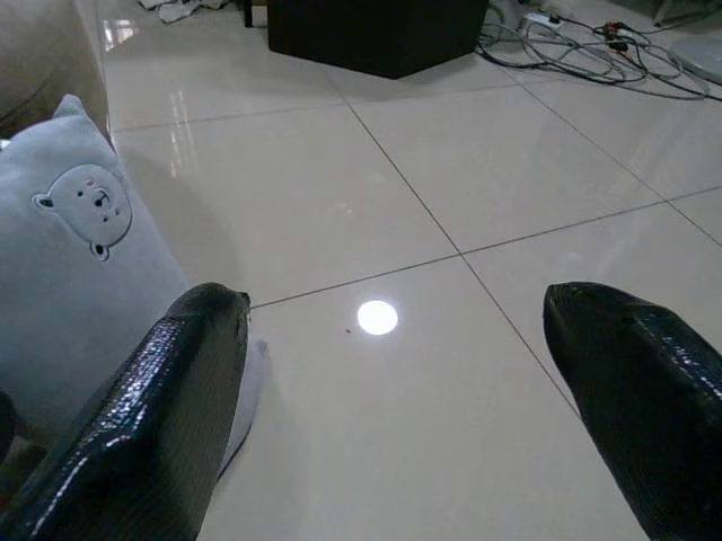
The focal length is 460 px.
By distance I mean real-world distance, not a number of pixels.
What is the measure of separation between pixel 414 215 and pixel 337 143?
25.0cm

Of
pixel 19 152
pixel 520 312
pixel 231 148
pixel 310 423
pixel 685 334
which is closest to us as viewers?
pixel 685 334

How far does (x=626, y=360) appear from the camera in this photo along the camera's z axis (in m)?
0.074

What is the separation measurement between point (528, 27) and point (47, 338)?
1.592 meters

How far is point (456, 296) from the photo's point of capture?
0.734 m

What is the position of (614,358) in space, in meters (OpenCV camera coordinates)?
(0.043, 0.016, 0.077)

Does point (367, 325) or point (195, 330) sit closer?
point (195, 330)

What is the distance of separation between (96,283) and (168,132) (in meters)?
0.674

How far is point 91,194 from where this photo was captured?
0.367 m

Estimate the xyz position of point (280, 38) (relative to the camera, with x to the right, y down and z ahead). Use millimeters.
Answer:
(-211, -592, 1204)

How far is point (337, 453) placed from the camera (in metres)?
0.541

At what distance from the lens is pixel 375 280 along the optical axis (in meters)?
0.741

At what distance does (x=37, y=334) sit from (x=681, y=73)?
67.79 inches

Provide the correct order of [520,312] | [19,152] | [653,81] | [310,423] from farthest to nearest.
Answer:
[653,81]
[520,312]
[310,423]
[19,152]

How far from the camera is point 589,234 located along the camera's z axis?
2.814 feet

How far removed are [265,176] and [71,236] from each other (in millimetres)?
559

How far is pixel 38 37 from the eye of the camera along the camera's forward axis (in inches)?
18.89

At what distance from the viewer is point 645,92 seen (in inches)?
50.53

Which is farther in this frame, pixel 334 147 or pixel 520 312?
pixel 334 147

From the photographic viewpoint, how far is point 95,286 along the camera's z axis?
1.175ft

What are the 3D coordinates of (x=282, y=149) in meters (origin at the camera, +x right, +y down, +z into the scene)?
(-0.160, -0.235, 0.938)

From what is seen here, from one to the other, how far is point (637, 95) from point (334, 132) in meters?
0.886
